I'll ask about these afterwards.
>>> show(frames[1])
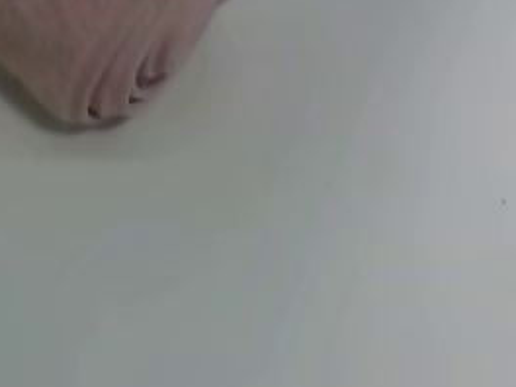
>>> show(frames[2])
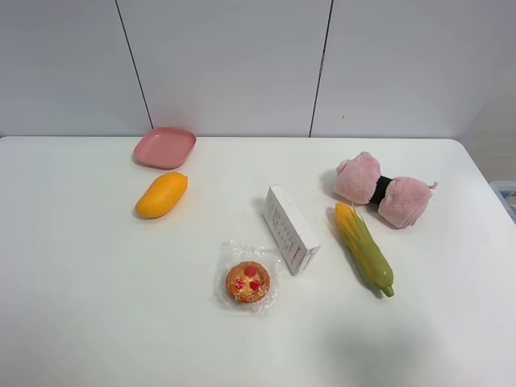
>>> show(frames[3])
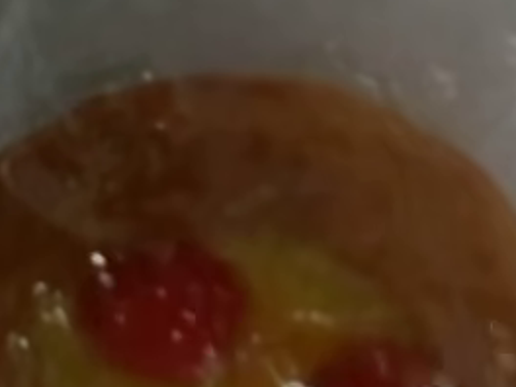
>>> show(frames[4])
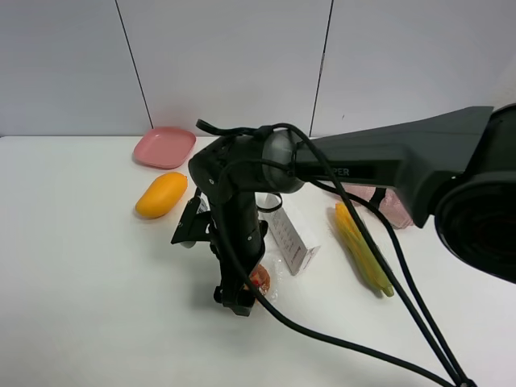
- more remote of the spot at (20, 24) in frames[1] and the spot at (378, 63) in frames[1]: the spot at (378, 63) in frames[1]
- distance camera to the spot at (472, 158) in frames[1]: 489 millimetres
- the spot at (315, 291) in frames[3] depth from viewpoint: 121 millimetres
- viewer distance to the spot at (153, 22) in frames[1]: 430 millimetres
